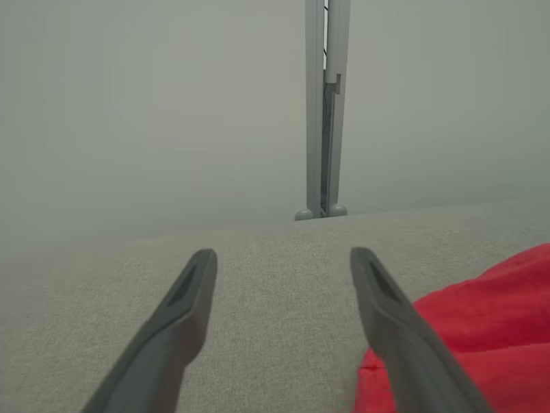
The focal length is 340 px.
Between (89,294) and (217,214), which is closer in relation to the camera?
(89,294)

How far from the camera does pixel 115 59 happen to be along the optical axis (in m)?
0.574

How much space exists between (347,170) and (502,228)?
0.369m

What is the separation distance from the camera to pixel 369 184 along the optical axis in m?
0.724

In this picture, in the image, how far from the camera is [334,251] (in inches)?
13.56

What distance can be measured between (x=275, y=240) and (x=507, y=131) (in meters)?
0.602

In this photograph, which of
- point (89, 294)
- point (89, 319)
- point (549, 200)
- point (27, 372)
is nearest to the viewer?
point (27, 372)

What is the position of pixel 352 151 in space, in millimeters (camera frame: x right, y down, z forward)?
(159, -112, 691)

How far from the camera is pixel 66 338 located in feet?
0.845

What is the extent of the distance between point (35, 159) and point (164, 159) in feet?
0.754

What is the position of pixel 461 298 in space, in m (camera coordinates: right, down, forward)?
(0.130, 0.064, 0.224)

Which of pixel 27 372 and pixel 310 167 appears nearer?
pixel 27 372

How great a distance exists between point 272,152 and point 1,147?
19.18 inches

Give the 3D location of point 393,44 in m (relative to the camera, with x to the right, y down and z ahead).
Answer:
(0.210, -0.287, 0.604)

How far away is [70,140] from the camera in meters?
0.623

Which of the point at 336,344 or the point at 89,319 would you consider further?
the point at 89,319

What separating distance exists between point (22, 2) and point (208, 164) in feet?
1.201

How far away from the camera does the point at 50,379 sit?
22.3cm

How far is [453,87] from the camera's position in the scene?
25.19 inches

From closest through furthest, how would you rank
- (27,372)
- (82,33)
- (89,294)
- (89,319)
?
(27,372)
(89,319)
(89,294)
(82,33)

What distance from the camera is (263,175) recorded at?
0.684 metres

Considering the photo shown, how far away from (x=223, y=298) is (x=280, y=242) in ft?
0.362

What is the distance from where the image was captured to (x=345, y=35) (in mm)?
595
